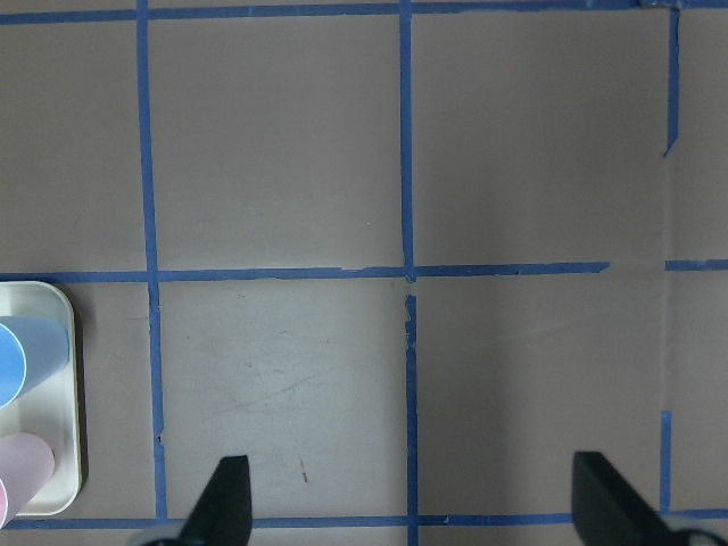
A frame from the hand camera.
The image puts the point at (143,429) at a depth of 50cm.
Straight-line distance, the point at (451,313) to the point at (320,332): 12cm.
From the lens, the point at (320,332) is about 50cm away.
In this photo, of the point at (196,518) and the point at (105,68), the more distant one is the point at (105,68).
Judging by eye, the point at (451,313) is 49cm from the camera.
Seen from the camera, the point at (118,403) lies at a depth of 50cm.
